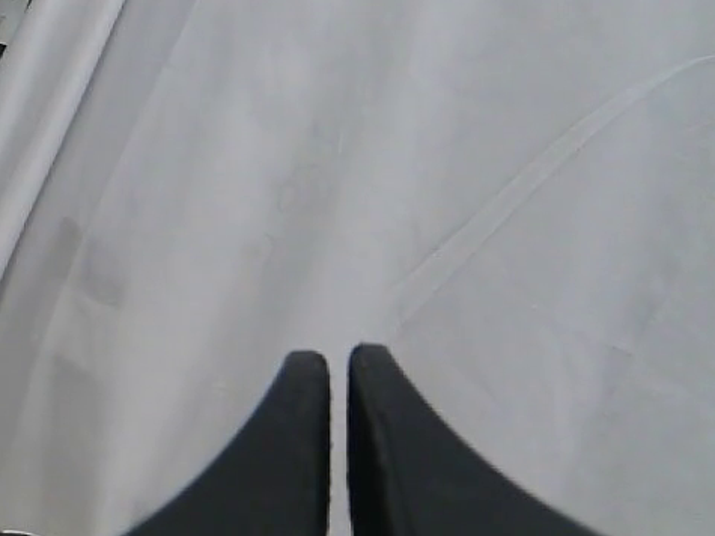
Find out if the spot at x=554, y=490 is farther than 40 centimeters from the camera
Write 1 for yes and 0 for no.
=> 1
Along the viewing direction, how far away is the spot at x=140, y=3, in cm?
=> 80.2 centimeters, roughly.
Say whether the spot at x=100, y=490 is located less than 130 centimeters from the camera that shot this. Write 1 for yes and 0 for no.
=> 1
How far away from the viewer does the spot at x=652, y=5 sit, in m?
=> Somewhere near 0.563 meters.
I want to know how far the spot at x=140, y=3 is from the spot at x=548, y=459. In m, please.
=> I get 0.623 meters.
